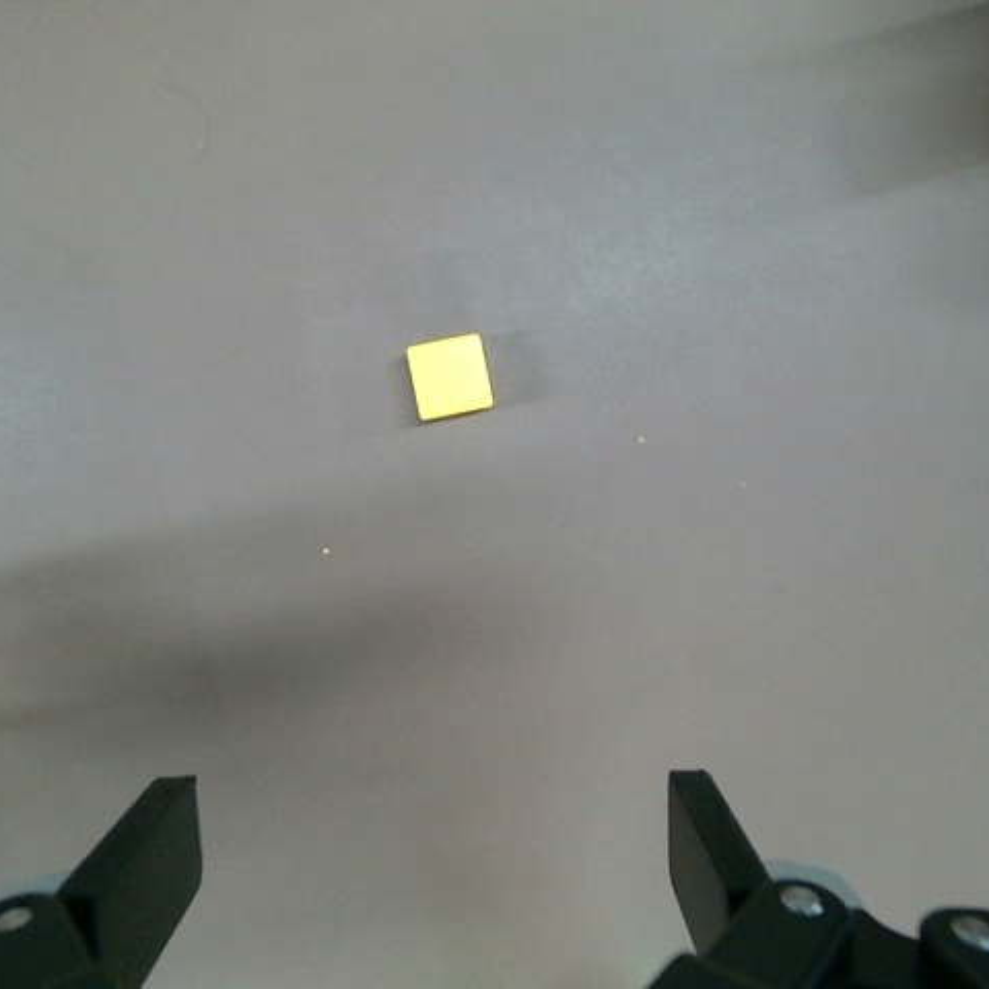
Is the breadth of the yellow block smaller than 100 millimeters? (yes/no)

Yes.

